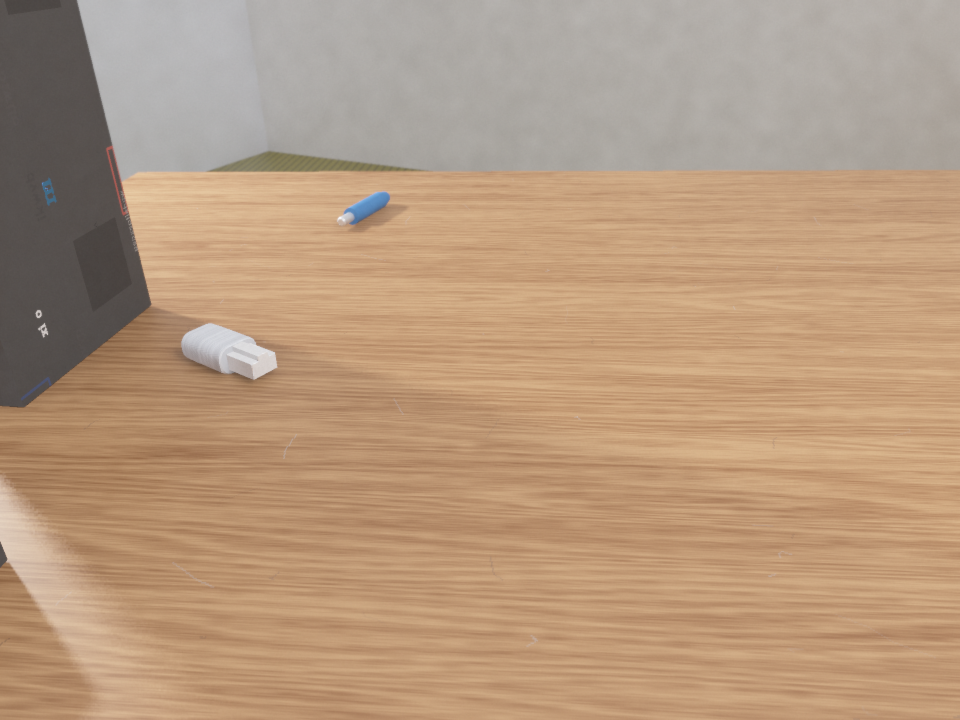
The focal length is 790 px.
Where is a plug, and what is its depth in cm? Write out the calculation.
Position in the image: (227, 351)
Opposite edges: (222, 372), (237, 333)
Apparent size = √((237 − 222)² + (372 − 333)²) = 42 px
Physical size ≈ 1.7 cm
Depth = focal length × physical size / apparent size = 790 × 1.7 / 42 = 32.0 cm
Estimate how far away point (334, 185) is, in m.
0.54
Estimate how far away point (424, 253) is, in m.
0.42
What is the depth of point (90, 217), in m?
0.32
